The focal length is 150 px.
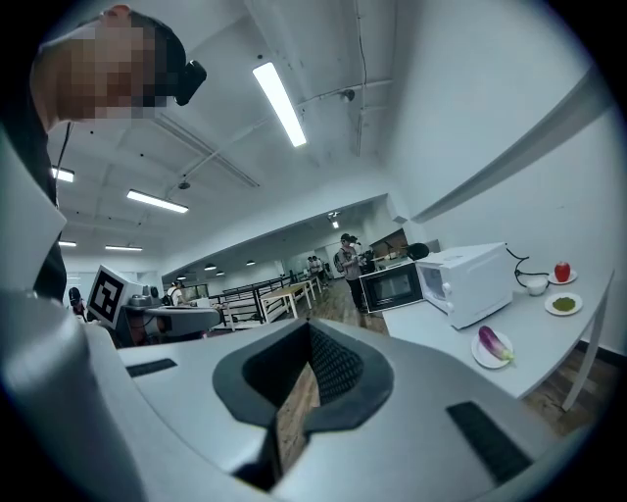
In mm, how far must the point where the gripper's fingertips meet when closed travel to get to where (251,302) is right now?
3874

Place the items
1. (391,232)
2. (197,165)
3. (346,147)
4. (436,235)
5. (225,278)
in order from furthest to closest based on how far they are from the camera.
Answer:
(225,278)
(391,232)
(346,147)
(197,165)
(436,235)

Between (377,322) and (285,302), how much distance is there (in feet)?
9.71

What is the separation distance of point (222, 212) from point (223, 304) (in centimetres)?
245.3

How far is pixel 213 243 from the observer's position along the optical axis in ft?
12.22

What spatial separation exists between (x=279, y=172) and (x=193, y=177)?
199.4 centimetres

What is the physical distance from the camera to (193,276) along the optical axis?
4622mm

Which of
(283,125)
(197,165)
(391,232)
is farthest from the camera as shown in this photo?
(391,232)

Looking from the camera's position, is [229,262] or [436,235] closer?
[436,235]

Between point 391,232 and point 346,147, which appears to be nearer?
point 346,147

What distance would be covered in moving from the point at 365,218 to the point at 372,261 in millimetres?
1410

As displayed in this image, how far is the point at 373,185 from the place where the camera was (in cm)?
286.1

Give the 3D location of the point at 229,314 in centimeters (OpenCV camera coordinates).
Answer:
(-204.4, 170.6, 327.2)

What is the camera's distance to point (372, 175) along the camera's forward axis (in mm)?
2875

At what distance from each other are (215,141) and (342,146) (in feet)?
8.29

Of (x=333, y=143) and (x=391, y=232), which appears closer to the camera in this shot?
(x=333, y=143)

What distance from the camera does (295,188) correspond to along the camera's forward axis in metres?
3.26

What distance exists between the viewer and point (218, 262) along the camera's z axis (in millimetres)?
4644

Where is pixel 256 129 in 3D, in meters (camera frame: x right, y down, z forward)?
(-0.908, -1.933, 2.005)

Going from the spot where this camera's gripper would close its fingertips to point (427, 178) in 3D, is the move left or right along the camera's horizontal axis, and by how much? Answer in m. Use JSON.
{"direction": "right", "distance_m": 1.586}

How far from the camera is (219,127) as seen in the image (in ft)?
5.63

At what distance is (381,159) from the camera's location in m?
2.78

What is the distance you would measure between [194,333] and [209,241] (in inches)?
179.31

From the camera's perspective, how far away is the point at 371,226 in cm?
455.4

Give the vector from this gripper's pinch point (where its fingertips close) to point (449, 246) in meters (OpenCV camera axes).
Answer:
(2.058, -0.051, 1.627)

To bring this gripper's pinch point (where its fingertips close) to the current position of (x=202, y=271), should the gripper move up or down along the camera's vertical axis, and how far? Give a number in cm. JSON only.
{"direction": "down", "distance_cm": 82.9}

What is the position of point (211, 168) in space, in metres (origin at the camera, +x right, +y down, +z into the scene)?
(-2.067, -1.622, 2.522)
